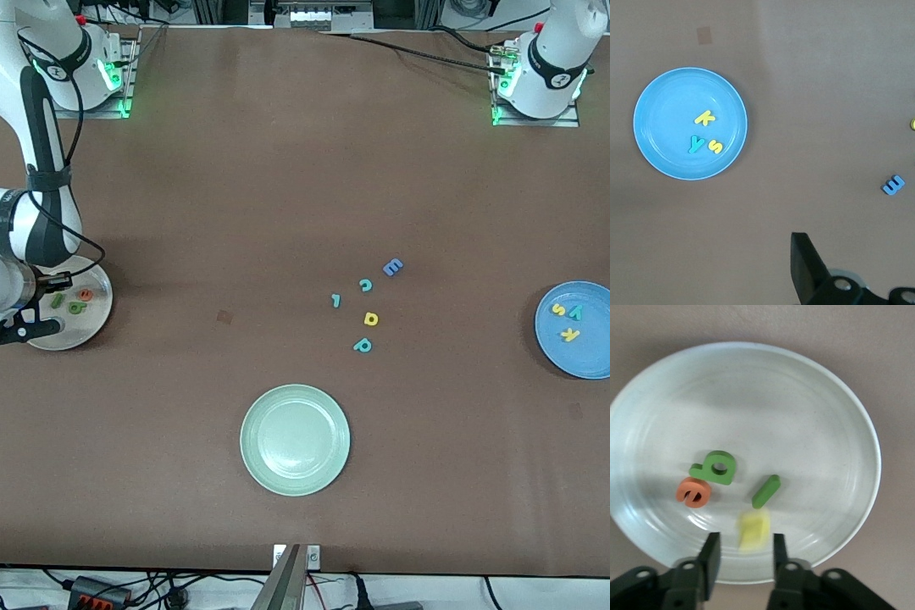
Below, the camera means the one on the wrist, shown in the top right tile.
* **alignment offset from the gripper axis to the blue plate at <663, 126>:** 8.9 centimetres to the left, 1.7 centimetres up
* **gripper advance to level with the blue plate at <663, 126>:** 40.4 centimetres
